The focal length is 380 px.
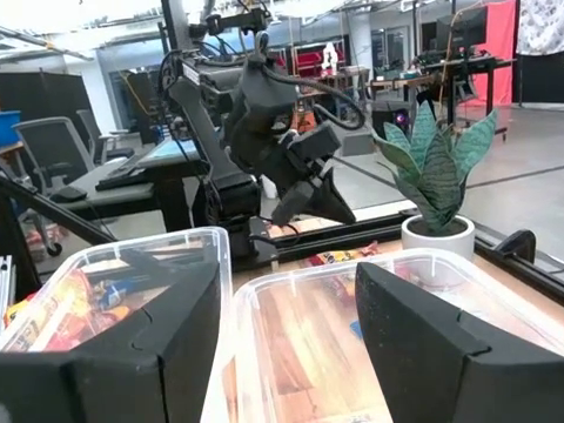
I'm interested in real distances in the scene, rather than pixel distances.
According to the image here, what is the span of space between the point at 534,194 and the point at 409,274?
122.86 inches

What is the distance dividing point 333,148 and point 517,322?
0.30 meters

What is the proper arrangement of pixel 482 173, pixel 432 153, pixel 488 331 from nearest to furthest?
pixel 488 331 → pixel 432 153 → pixel 482 173

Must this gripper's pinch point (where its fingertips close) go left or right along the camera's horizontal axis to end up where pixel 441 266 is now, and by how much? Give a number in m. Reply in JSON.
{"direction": "right", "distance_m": 0.133}

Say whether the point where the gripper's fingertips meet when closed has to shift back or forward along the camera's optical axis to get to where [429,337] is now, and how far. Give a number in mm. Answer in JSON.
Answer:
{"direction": "back", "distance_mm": 41}

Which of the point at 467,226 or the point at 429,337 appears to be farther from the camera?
the point at 467,226

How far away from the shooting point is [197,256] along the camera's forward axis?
1.587 ft

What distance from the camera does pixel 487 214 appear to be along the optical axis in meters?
2.70

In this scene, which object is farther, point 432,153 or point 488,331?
point 432,153

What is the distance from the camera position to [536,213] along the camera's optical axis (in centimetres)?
258.8

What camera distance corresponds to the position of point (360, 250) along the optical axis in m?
0.68

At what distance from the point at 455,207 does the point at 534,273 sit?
0.433ft

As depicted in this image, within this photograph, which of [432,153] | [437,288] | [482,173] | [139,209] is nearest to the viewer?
[437,288]

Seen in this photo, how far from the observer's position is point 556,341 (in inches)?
9.01

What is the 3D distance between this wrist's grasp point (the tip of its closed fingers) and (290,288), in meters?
0.23

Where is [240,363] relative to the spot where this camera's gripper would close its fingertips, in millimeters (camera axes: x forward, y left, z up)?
(126, 29, -78)

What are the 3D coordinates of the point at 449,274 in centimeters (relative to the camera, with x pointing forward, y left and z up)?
(32.4, -14.0, -5.3)

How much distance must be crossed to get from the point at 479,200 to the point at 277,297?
3019 millimetres

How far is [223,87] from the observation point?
0.52 metres

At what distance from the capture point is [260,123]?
452mm

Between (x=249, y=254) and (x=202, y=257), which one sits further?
(x=249, y=254)

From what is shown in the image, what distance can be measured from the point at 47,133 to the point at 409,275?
8.317ft

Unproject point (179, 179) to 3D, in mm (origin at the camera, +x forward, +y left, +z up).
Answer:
(1030, 289, 90)

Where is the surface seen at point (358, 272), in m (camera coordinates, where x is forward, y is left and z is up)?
(0.102, -0.020, -0.016)

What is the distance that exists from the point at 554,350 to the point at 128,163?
1.26 meters

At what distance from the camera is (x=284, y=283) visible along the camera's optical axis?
1.075 feet

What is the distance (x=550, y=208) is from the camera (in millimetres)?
2633
